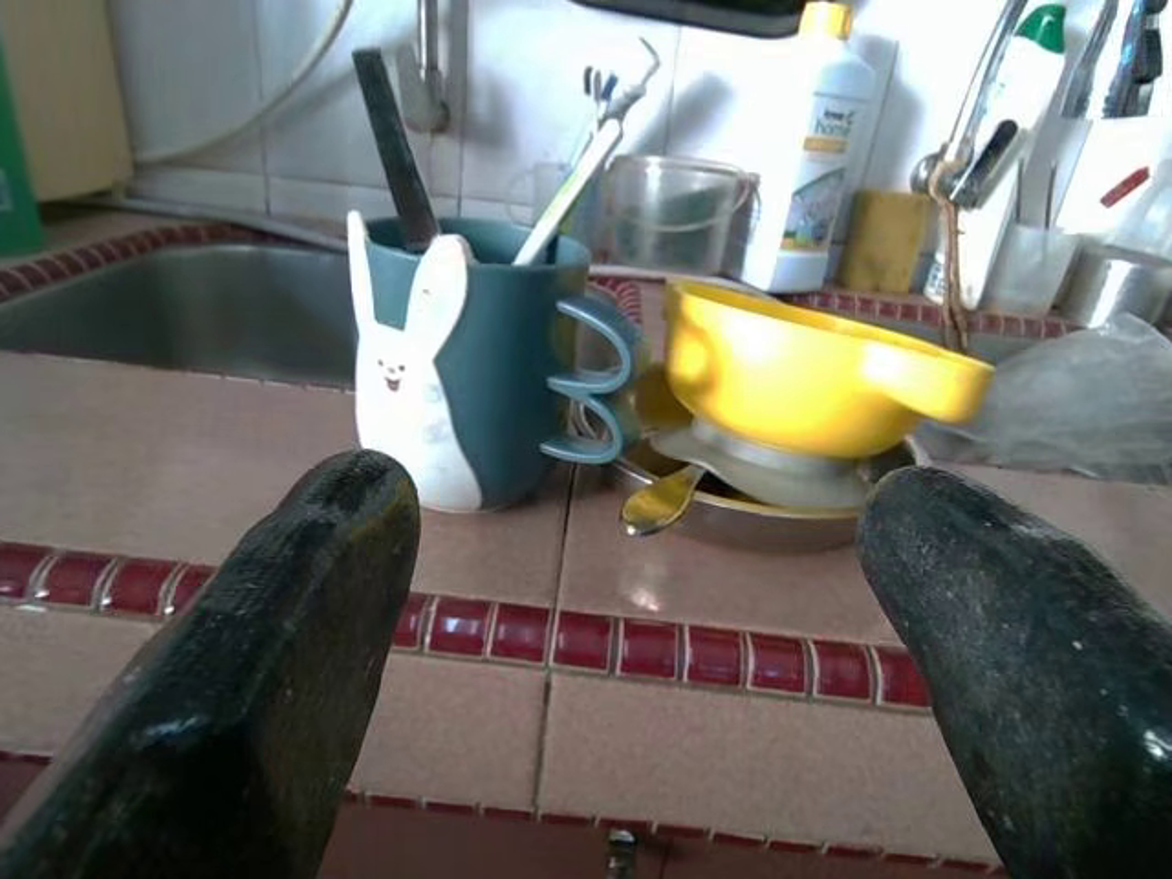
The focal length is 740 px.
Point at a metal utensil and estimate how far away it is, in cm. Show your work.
Position in the image: (416, 218)
Endpoints: (368, 50), (425, 247)
Apparent size = √((425 − 368)² + (247 − 50)²) = 205 px
Actual size ≈ 5.5 cm
Distance = focal length × actual size / apparent size = 740 × 5.5 / 205 = 19.9 cm
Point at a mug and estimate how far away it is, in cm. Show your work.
Position in the image: (469, 383)
Endpoints: (358, 365), (638, 365)
Apparent size = 638 − 358 = 280 px
Actual size ≈ 9.6 cm
Distance = focal length × actual size / apparent size = 740 × 9.6 / 280 = 25.4 cm
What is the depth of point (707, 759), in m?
0.233
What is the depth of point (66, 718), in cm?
23.8
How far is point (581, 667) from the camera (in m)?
0.222
